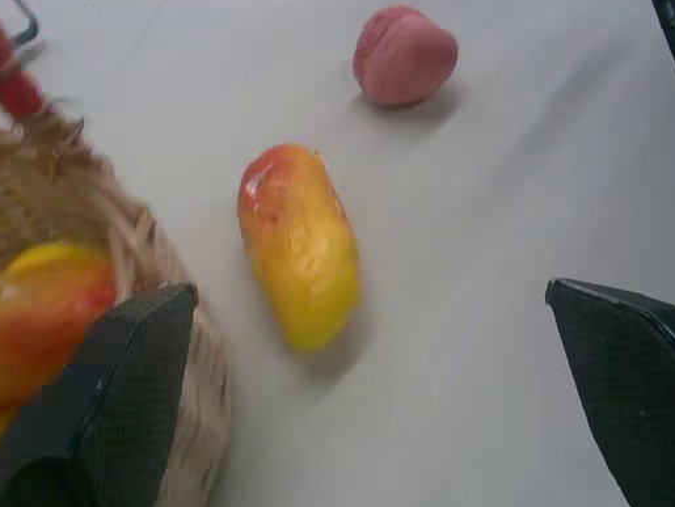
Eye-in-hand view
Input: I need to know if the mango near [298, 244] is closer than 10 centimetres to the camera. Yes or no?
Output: No.
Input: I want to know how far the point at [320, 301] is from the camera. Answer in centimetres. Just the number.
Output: 21.8
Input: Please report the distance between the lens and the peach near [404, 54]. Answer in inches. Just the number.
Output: 12.3
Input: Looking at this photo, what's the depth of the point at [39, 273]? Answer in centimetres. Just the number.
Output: 19.1
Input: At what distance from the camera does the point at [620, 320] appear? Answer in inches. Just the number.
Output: 3.2
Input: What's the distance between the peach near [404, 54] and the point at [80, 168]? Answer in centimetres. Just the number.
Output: 20.2
